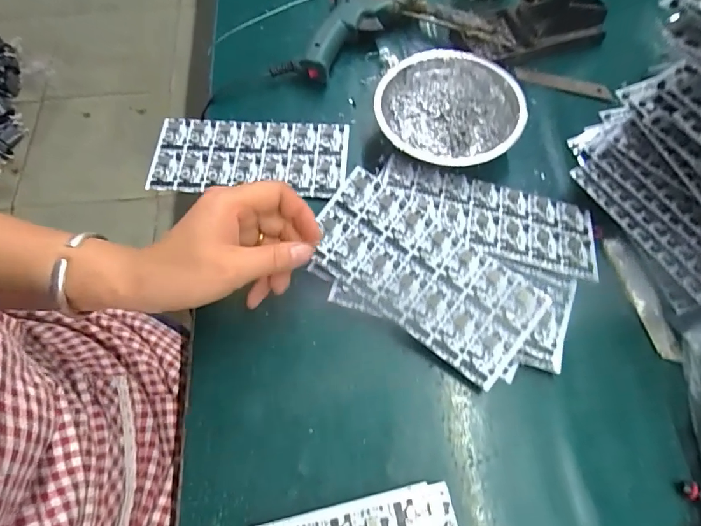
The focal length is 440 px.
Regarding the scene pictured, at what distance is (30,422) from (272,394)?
146mm

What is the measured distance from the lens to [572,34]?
0.451 m

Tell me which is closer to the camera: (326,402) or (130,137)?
(326,402)

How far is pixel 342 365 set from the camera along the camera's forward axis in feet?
1.075

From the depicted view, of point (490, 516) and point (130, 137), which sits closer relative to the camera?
point (490, 516)

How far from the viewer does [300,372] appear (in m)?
0.326

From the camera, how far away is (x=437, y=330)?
0.319 meters

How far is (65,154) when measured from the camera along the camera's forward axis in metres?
1.356

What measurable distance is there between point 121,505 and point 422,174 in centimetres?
34.5

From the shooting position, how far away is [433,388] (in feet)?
1.060

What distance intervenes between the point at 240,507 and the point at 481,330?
0.201 metres

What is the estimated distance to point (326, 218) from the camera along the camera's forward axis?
0.344m

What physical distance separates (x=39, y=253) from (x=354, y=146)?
26.4 centimetres

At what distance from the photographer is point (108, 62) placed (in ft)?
5.305

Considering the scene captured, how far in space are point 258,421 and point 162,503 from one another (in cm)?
10.8

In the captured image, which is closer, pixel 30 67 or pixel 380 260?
pixel 380 260

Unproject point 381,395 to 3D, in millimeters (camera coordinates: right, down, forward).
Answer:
(23, 96, 320)

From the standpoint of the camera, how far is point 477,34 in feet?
1.454

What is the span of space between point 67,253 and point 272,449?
18.9 cm

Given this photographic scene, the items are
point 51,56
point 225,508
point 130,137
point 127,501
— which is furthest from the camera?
point 51,56

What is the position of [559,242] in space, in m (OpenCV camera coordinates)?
(0.164, -0.016, 0.347)

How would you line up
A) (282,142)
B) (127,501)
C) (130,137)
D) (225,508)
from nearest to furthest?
(225,508) → (127,501) → (282,142) → (130,137)

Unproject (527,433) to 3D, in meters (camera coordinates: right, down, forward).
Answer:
(0.125, 0.120, 0.310)
